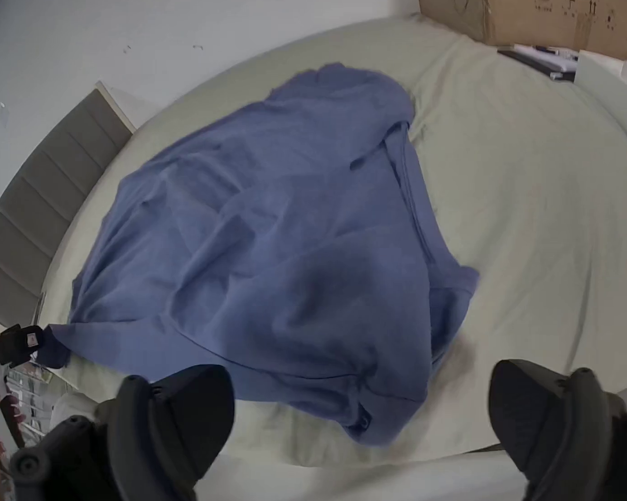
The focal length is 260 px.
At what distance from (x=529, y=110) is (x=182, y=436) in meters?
0.405

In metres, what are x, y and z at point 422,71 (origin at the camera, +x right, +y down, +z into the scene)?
(0.161, -0.287, 0.318)

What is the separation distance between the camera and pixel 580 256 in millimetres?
116

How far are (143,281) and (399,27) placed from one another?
33.67 inches

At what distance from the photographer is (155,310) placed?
0.230 metres

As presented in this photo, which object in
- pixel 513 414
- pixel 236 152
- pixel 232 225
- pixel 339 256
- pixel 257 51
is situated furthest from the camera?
pixel 257 51

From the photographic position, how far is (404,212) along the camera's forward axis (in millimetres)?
191

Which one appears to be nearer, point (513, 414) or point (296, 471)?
point (513, 414)

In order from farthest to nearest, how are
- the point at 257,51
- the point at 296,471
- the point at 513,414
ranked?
the point at 257,51 > the point at 296,471 > the point at 513,414

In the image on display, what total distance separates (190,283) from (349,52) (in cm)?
57.8

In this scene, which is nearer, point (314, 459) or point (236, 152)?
point (314, 459)

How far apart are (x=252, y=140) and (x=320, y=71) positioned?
0.646ft

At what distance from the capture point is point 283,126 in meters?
0.318

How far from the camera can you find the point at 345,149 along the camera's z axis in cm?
25.3

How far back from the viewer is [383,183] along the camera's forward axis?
0.214 m

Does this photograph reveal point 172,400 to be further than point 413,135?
No

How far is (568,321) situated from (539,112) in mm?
260

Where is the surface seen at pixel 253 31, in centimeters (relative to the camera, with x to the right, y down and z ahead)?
(-29.2, -89.4, 80.1)

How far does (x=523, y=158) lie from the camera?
17.5cm

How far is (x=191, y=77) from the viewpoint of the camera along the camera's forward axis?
96.1 cm

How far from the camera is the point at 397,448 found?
114 mm

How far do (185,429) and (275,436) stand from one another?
0.096 meters

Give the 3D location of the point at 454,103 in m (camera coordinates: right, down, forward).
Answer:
(0.165, -0.183, 0.249)
